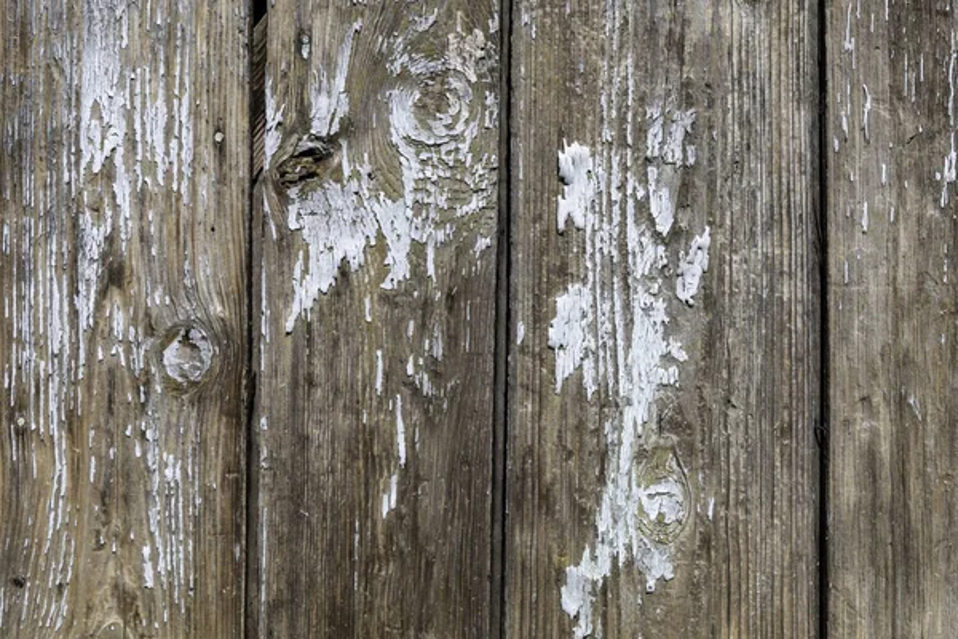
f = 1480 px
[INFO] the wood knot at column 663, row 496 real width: 0.023 metres.
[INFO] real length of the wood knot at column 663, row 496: 0.044 metres.
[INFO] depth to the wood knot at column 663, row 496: 0.668 metres.
